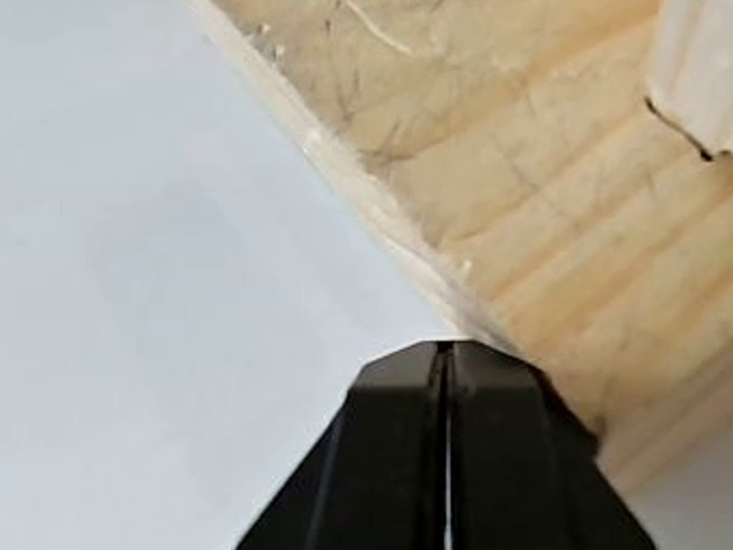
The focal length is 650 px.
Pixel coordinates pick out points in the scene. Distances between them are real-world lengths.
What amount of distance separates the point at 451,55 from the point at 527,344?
5.3 cm

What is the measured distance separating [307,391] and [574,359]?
2.31 inches

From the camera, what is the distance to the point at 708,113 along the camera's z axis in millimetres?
84

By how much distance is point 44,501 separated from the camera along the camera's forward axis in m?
0.126

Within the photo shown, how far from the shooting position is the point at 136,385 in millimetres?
135

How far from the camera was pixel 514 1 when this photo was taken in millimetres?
113

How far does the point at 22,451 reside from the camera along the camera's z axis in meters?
0.133

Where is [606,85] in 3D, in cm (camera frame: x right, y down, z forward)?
(3.7, -2.9, 10.0)

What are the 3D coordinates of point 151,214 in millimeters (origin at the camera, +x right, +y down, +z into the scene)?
(-49, -14, 159)

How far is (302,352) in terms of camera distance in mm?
128

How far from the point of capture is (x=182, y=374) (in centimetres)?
13.4

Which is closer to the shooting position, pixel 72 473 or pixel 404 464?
pixel 404 464

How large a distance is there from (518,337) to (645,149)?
0.035 metres

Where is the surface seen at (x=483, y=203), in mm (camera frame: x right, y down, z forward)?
(17, -10, 94)

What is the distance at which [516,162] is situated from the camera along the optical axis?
0.096 metres

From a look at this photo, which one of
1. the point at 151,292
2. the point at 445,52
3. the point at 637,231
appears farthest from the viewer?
the point at 151,292

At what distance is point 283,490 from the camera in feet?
0.220

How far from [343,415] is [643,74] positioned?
7.0 cm

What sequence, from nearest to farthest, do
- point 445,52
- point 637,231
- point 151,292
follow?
point 637,231 → point 445,52 → point 151,292

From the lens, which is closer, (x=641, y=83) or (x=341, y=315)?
(x=641, y=83)

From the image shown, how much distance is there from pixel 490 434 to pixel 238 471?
0.064 metres

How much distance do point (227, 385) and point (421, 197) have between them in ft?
0.191

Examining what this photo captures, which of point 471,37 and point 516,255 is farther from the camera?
point 471,37
